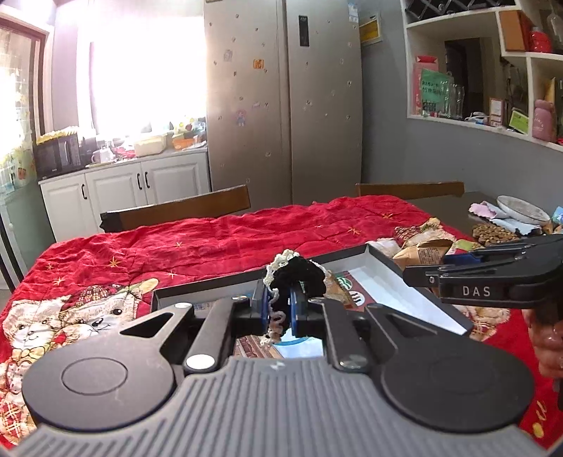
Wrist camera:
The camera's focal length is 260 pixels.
- Is it the point at x=126, y=344 or the black scrunchie at x=299, y=276 that's farther from the camera?
[1] the point at x=126, y=344
[2] the black scrunchie at x=299, y=276
- 2
- How far from the camera would you say the point at x=310, y=308 is?
[1] 0.104 meters
[2] 0.051 meters
[3] 0.213 meters
- 1
- Is the point at x=302, y=362 nearer to the camera than the point at x=365, y=167, or the other way round?
[1] the point at x=365, y=167
[2] the point at x=302, y=362
- 2
- how far away is the point at x=183, y=157 from the camera in this shot
[1] 0.355 meters
[2] 0.757 meters
[3] 0.166 meters
[4] 1.616 meters
- 4
